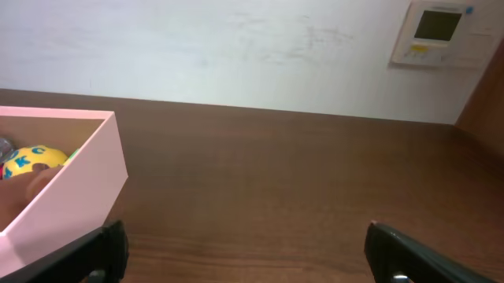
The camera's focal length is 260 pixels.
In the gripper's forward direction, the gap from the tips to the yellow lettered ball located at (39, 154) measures 18 cm.
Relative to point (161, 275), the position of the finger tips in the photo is higher.
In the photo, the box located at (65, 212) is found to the left of the gripper.
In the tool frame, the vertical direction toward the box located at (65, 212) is down.
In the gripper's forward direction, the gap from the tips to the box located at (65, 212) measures 10 cm.
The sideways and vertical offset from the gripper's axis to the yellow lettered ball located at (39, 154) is 24 cm left and 6 cm down.
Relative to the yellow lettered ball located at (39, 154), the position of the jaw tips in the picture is lower.
